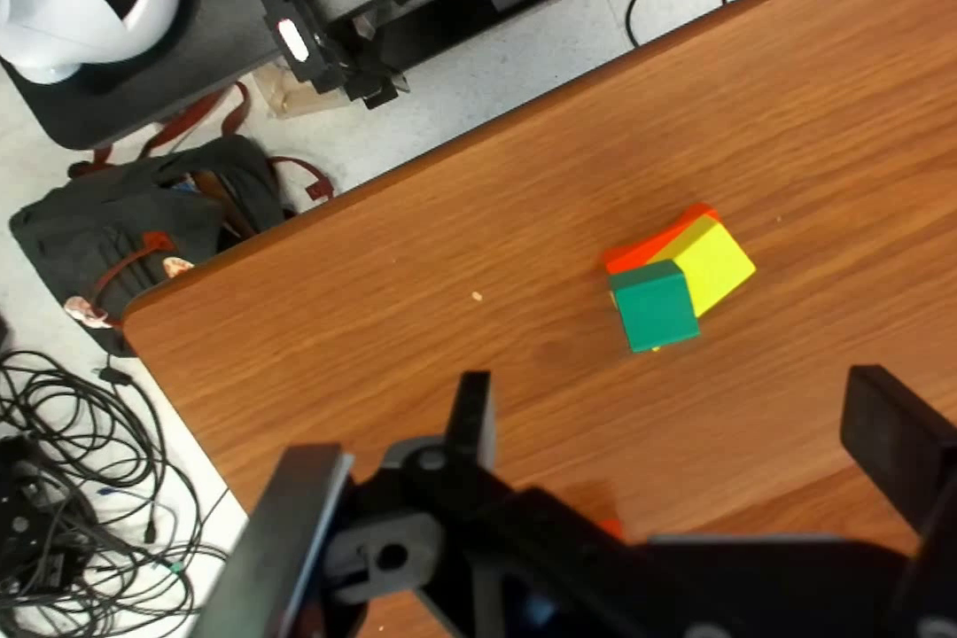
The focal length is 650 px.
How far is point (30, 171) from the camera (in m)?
1.08
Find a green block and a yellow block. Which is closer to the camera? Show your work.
Green block: at (650, 289), depth ≈ 25.8 cm
Yellow block: at (705, 251), depth ≈ 28.6 cm
Comparison: 25.8 < 28.6
Answer: green block
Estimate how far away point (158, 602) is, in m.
1.32
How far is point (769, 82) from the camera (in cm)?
32.1
